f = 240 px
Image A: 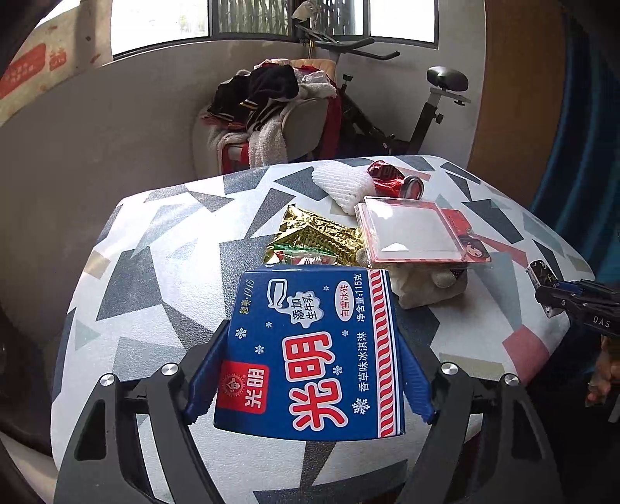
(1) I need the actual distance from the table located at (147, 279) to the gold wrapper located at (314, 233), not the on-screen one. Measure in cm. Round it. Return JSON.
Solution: {"answer_cm": 23}
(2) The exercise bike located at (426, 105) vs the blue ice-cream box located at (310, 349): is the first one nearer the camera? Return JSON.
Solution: {"answer": false}
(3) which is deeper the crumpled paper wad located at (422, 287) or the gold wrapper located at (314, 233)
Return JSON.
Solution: {"answer": "gold wrapper"}
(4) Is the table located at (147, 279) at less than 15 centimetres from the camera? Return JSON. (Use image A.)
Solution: {"answer": false}
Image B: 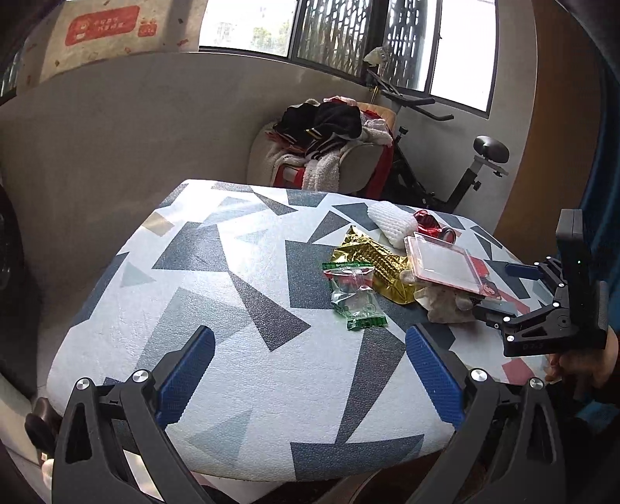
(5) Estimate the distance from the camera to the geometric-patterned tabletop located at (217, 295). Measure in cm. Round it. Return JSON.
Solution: {"answer_cm": 26}
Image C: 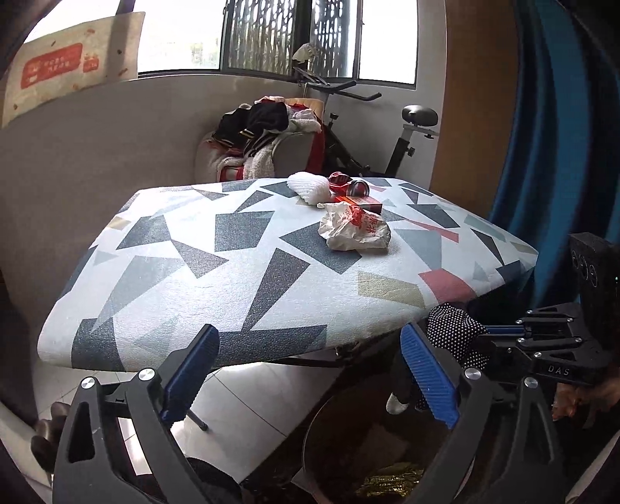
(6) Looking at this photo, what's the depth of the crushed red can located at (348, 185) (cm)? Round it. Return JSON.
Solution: {"answer_cm": 50}
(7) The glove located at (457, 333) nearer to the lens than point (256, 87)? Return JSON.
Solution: {"answer": true}
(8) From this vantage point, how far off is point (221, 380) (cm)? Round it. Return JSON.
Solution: {"answer_cm": 63}
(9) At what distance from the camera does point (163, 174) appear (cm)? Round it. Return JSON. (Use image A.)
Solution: {"answer_cm": 95}
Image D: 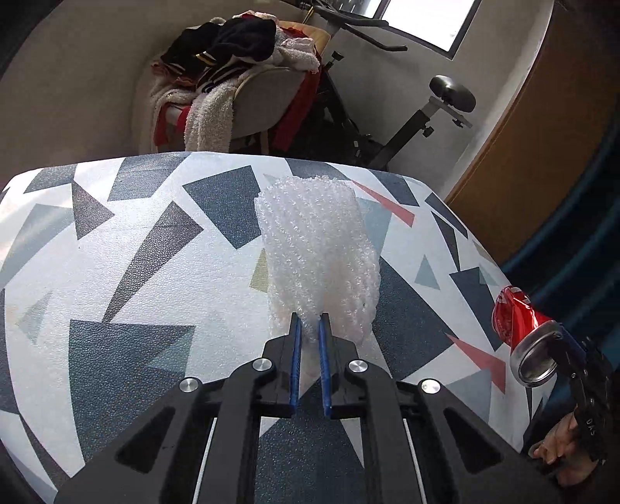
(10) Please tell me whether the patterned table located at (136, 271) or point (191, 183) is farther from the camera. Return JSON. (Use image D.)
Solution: {"answer": "point (191, 183)"}
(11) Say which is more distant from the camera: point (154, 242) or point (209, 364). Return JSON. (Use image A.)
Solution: {"answer": "point (154, 242)"}
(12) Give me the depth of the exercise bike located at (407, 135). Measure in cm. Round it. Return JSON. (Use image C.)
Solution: {"answer_cm": 107}
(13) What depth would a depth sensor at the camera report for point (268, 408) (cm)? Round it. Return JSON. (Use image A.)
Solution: {"answer_cm": 8}
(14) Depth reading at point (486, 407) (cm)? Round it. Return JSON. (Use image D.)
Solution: {"answer_cm": 18}
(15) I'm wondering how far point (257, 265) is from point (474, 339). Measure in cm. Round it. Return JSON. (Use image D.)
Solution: {"answer_cm": 28}
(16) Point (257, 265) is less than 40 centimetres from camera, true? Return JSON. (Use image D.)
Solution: {"answer": true}
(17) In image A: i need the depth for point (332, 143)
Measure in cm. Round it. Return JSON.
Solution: {"answer_cm": 100}
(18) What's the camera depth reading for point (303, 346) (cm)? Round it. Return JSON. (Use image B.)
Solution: {"answer_cm": 23}
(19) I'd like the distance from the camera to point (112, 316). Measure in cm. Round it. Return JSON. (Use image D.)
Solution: {"answer_cm": 14}
